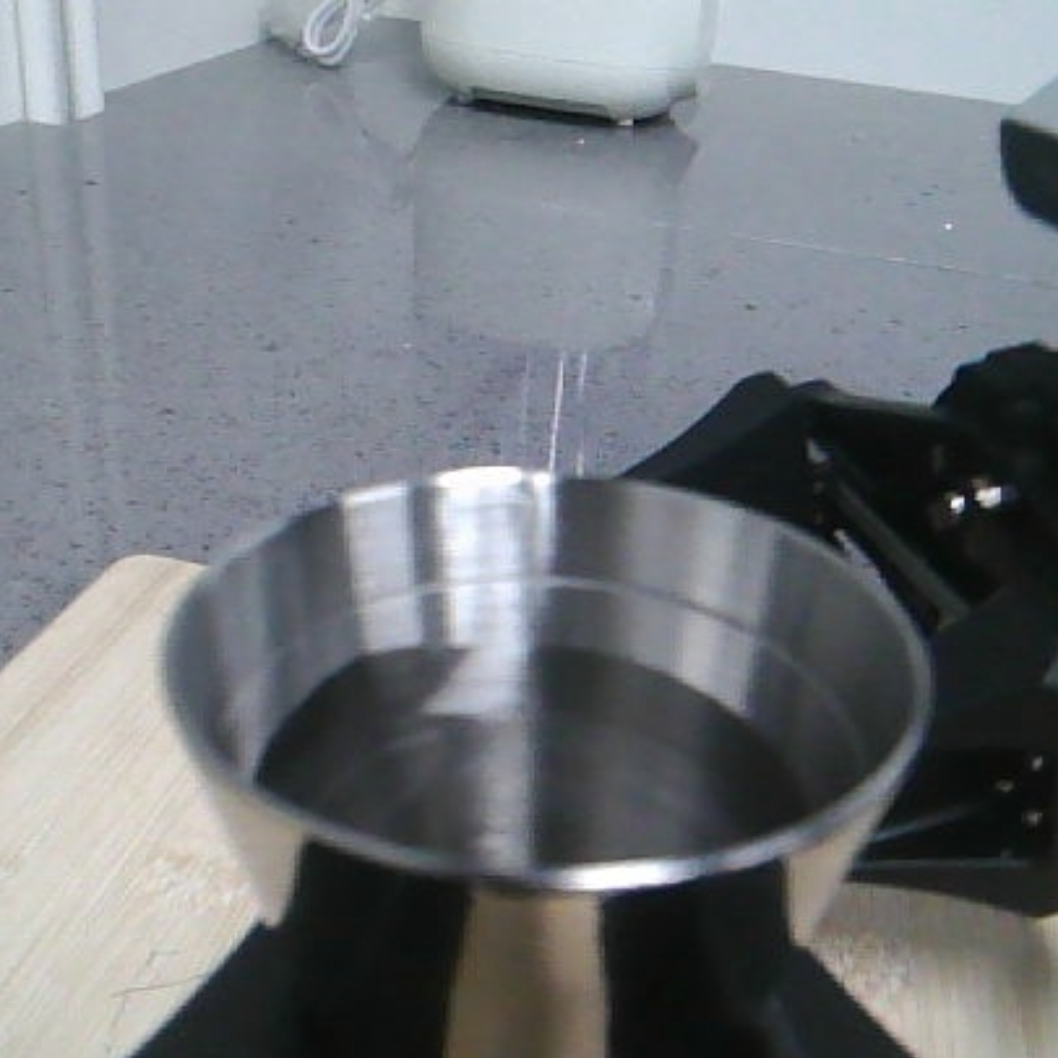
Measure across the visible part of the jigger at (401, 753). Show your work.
Actual size ≈ 4.4 cm
Edge pixels: (179, 613), (759, 978)
Apparent size = √((759 - 179)² + (978 - 613)²) = 685 px
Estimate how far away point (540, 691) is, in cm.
10.7
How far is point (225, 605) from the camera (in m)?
0.091
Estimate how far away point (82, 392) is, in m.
0.459
